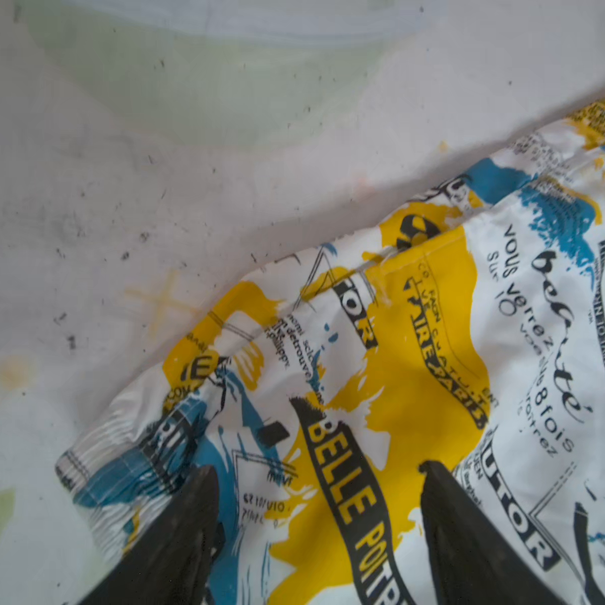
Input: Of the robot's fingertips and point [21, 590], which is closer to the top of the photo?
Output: the robot's fingertips
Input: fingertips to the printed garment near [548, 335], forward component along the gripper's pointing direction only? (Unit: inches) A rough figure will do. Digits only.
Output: 3
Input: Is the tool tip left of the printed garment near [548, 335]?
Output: yes
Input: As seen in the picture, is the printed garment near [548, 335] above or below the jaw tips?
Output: above
